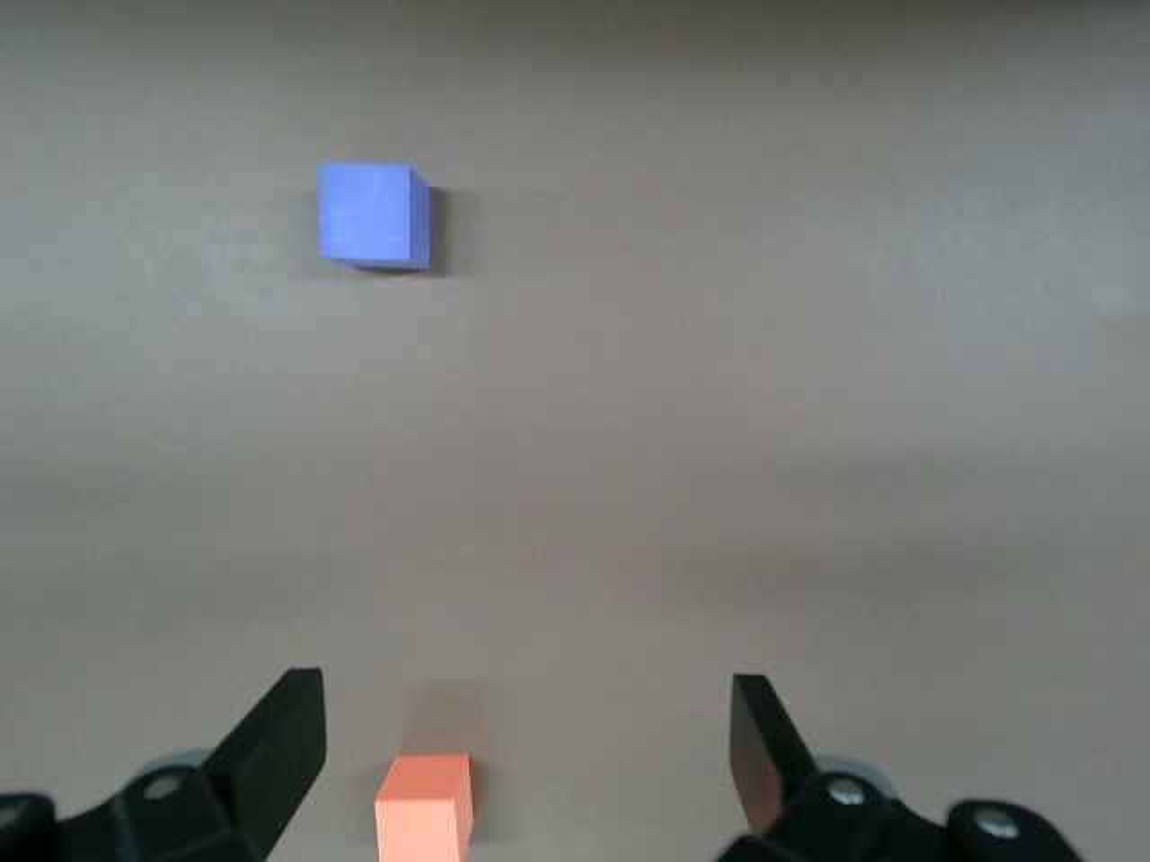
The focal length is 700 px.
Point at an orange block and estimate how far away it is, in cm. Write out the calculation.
Pixel: (424, 805)
Endpoints: (374, 808), (473, 808)
Size in pixels = 473 − 374 = 99 px
True size ≈ 7.9 cm
Depth = focal length × true size ÷ size in pixels = 700 × 7.9 ÷ 99 = 55.9 cm
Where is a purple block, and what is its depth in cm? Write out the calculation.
Pixel: (374, 216)
Endpoints: (318, 216), (432, 216)
Size in pixels = 432 − 318 = 114 px
True size ≈ 7.6 cm
Depth = focal length × true size ÷ size in pixels = 700 × 7.6 ÷ 114 = 46.7 cm
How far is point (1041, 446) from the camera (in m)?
0.53
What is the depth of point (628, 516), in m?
0.54
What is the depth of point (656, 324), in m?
0.52
